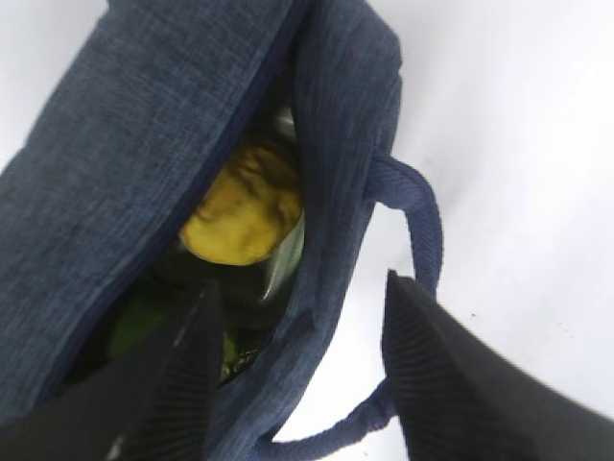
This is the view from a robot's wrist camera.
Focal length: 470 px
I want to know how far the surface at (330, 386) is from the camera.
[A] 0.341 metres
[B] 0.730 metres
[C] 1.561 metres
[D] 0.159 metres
A
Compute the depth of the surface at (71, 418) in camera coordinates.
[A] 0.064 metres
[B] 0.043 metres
A
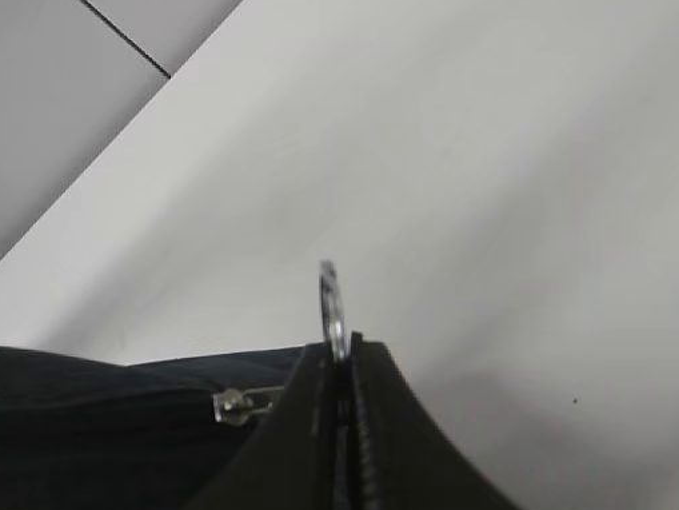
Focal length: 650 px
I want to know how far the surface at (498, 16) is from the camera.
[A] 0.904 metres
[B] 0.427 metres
B
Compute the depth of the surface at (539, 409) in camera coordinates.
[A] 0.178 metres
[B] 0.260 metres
B
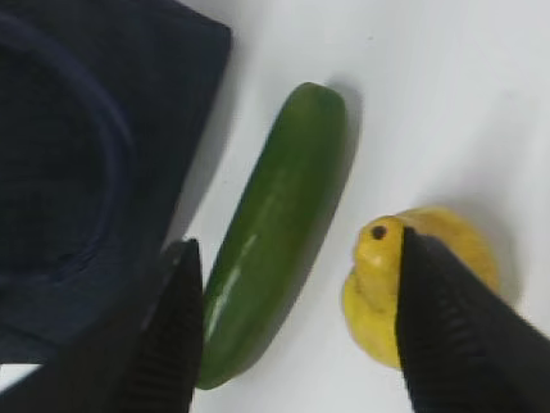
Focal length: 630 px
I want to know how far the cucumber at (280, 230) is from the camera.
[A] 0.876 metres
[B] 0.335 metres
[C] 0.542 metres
B
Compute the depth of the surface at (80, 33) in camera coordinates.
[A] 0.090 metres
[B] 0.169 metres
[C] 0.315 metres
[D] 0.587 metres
C
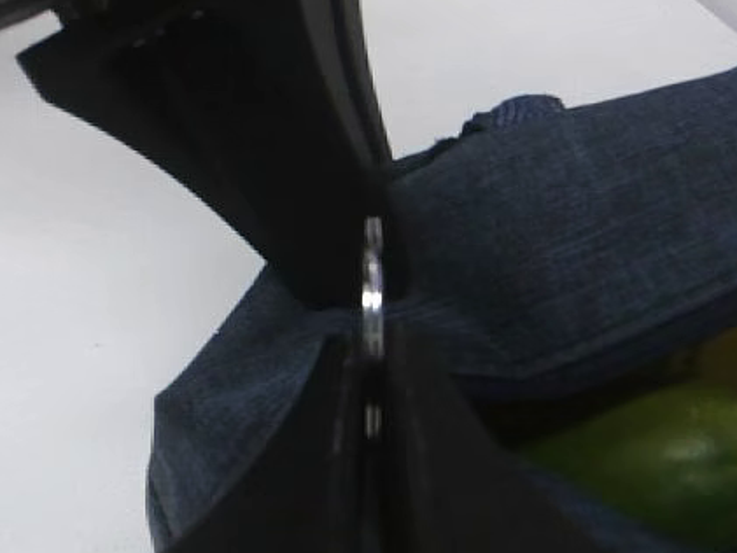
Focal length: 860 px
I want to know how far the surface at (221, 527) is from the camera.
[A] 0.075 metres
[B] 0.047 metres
A
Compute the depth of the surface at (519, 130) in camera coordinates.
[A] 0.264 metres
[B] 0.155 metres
B
